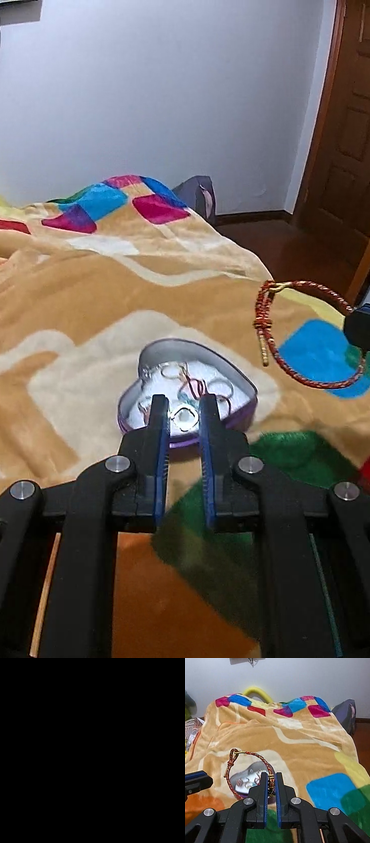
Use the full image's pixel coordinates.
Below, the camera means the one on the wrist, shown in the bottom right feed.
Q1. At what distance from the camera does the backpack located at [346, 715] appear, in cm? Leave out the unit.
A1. 119.0

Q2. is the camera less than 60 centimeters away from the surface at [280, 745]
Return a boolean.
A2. True

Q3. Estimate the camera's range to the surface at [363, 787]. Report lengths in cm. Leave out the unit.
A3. 22.2

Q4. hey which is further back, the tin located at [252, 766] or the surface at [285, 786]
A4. tin located at [252, 766]

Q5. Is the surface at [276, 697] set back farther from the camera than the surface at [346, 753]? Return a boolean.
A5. True

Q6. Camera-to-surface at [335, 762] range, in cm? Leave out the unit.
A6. 28.4

